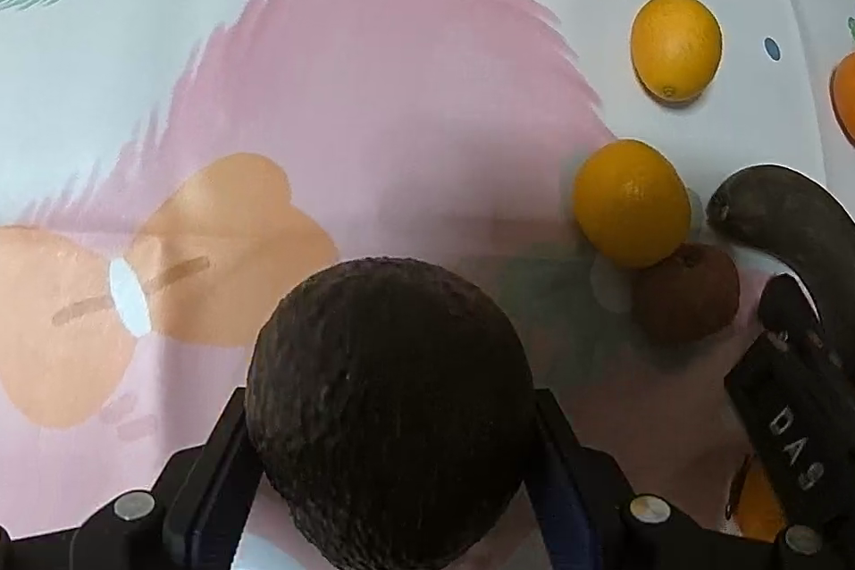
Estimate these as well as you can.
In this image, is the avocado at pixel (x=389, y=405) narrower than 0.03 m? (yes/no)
No.
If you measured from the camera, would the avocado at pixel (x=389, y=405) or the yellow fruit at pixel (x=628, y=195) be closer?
When the avocado at pixel (x=389, y=405) and the yellow fruit at pixel (x=628, y=195) are compared by distance to the camera, the closer is the avocado.
